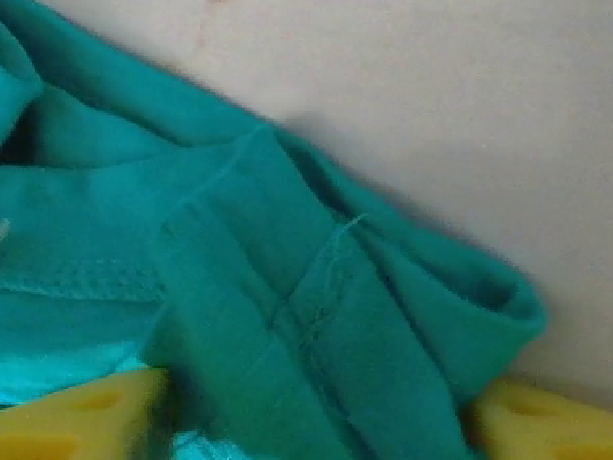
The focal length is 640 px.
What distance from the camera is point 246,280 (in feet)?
0.271

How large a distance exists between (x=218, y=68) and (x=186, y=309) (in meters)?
0.038

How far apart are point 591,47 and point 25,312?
83 mm

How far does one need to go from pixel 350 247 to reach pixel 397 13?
3.1 cm

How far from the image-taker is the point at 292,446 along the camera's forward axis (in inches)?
3.15

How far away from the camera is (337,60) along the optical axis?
0.286 ft

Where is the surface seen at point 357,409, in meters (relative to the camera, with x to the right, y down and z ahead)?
(0.006, 0.022, 0.081)

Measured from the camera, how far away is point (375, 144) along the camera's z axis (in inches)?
3.49

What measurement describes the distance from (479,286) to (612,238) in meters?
0.017

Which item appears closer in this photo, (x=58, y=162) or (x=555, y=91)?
(x=555, y=91)

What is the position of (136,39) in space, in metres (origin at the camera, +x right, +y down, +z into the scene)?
(-0.028, -0.031, 0.101)

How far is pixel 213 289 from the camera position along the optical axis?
82mm

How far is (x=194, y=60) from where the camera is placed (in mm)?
98

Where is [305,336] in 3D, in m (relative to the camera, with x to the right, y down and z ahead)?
(0.000, 0.013, 0.082)

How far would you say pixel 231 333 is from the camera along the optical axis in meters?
0.082

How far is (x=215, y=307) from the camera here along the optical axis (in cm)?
8.2

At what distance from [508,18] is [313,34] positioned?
0.027 metres

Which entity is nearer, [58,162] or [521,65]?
[521,65]

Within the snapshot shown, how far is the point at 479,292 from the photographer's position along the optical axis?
0.084 metres

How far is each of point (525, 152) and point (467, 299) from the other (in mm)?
20
